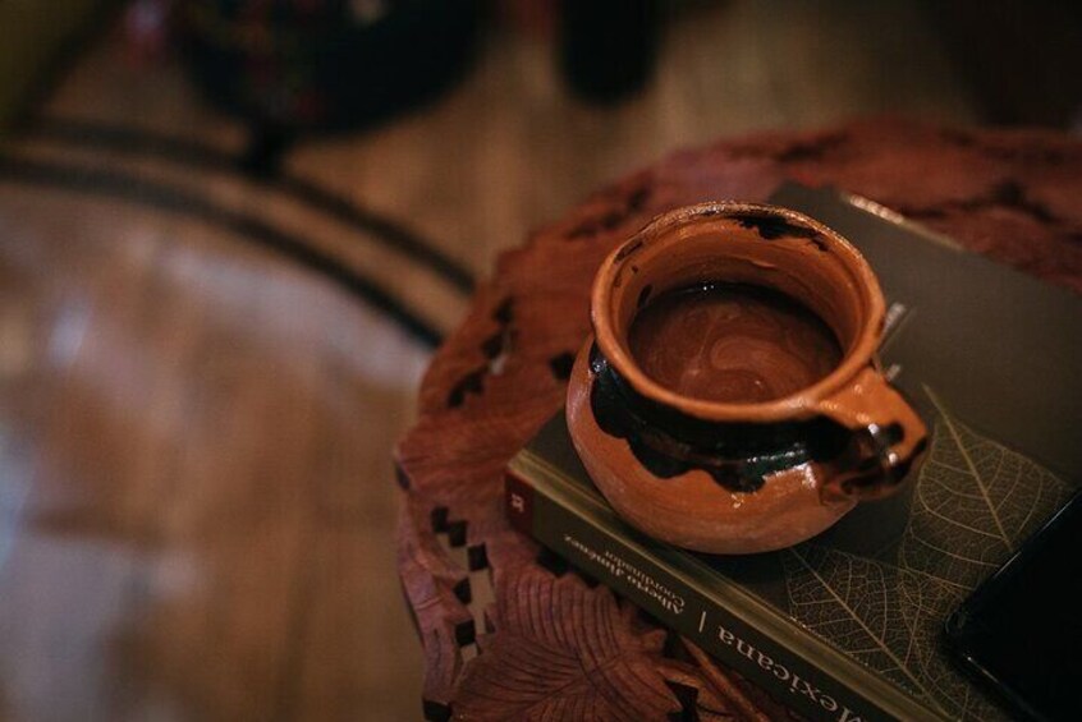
Q: What's the distance from my viewpoint to the hot cacao drink near [733, 343] in mm? Use a full sentence.
A: Looking through the camera, the hot cacao drink near [733, 343] is about 508 millimeters away.
Q: In this picture, how far from the camera is the mug rim near [718, 408] in mm? Use a full sentence.
A: The distance from the camera to the mug rim near [718, 408] comes out to 449 millimeters.
Q: What's the depth of the rustic clay cup near [738, 442] in this frame in mm? Use a full sentence.
A: The rustic clay cup near [738, 442] is at a depth of 459 millimeters.
Q: Depth reading at the mug handle near [872, 438] in mm? Use a full sentence.
A: In this image, the depth of the mug handle near [872, 438] is roughly 443 millimeters.
